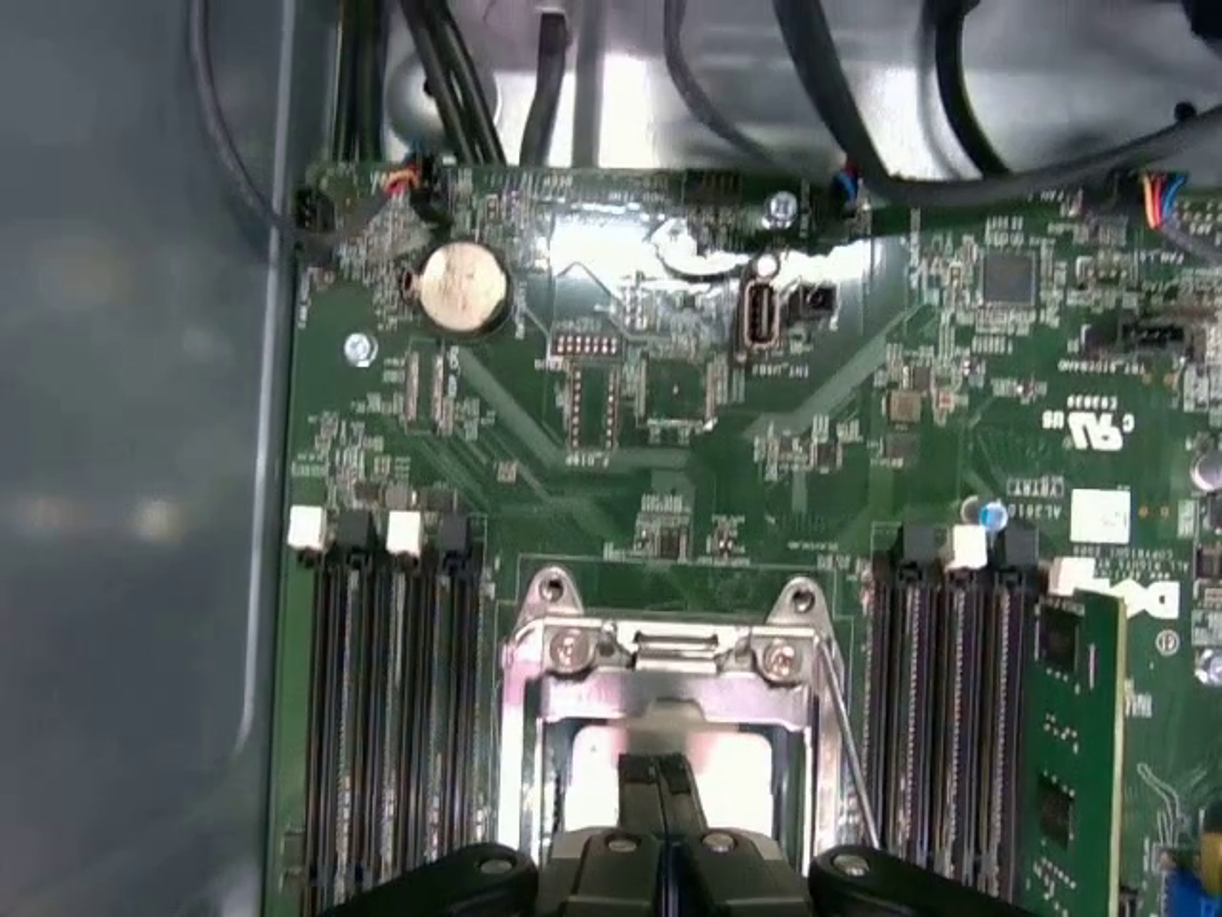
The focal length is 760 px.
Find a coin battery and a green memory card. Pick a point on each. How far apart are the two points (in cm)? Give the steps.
Coin battery: pixel (463, 289), depth ≈ 16.6 cm
Green memory card: pixel (1068, 763), depth ≈ 14.7 cm
Offset in the image plane ≈ 15.7 cm
Depth offset = 16.6 - 14.7 = 1.9 cm
Distance = √(offset in the image plane² + depth offset²) = √(15.7² + 1.9²) = 15.8 cm
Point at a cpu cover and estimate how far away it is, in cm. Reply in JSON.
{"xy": [671, 660], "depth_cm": 16.4}
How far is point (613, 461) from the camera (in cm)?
17.1
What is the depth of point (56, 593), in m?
0.108
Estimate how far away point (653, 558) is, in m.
0.170
